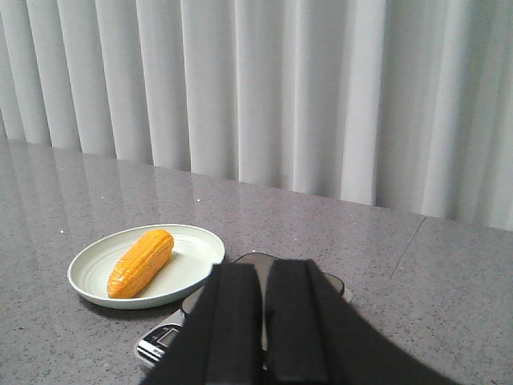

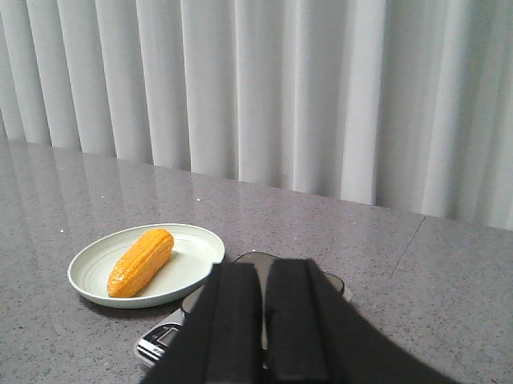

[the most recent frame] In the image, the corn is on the left.
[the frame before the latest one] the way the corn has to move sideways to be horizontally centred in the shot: right.
